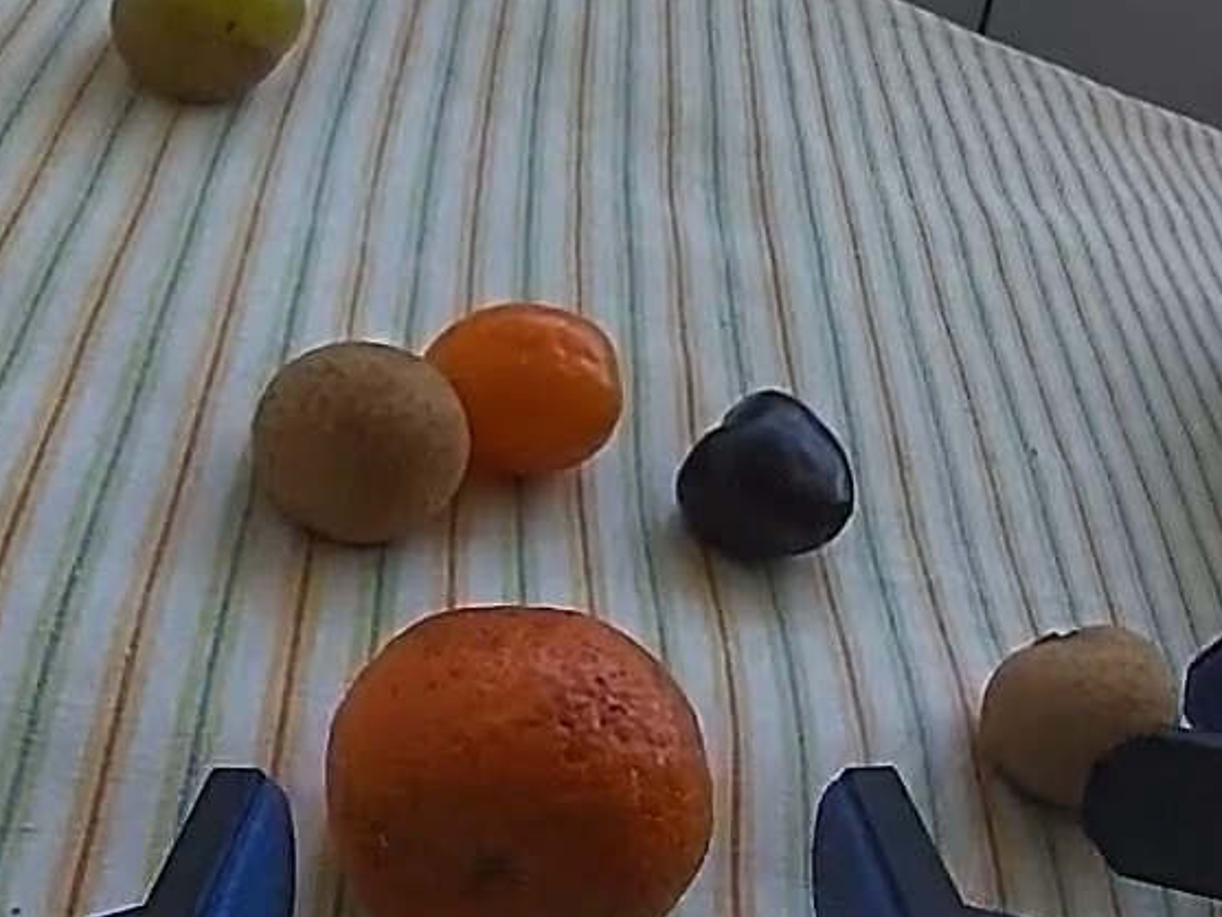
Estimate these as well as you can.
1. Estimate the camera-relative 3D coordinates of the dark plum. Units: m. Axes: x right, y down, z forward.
0.028, 0.004, 0.184
